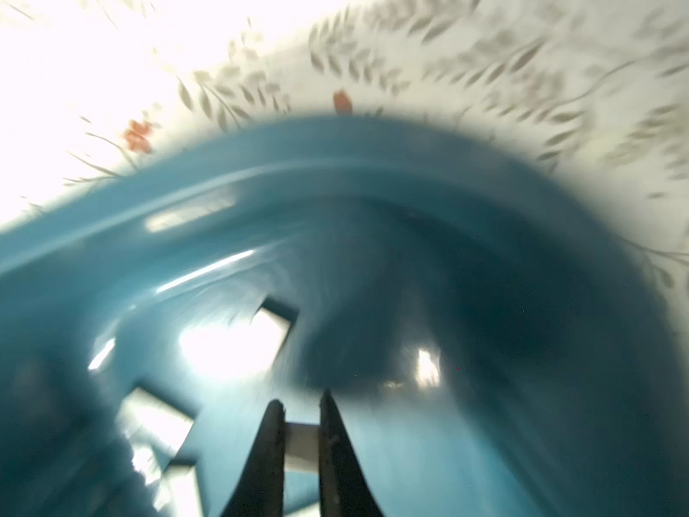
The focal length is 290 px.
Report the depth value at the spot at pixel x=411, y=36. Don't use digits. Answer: Four inches
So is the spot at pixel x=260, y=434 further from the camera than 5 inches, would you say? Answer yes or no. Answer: No
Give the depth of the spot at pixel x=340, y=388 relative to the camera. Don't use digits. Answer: Four inches
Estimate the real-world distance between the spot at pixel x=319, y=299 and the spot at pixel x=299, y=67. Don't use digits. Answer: Three inches
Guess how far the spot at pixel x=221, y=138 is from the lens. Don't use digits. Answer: Four inches
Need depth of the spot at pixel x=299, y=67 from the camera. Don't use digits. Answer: Four inches
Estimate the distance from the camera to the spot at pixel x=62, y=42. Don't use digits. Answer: Four inches
